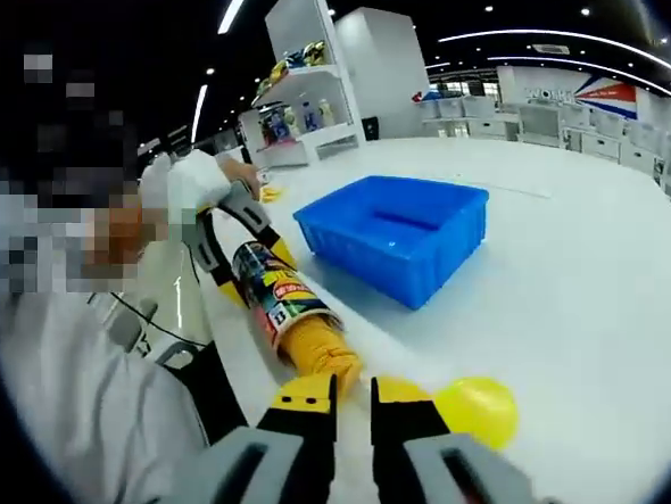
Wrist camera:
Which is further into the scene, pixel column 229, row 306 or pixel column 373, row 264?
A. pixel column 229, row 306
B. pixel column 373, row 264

A.

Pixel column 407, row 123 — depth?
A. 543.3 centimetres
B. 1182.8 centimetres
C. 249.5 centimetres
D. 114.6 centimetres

C.

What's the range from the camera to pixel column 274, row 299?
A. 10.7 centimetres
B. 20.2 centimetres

B.

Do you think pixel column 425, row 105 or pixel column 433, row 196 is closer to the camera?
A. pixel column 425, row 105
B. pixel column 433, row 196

B.

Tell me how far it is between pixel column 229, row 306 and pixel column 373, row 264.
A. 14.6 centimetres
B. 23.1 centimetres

B.

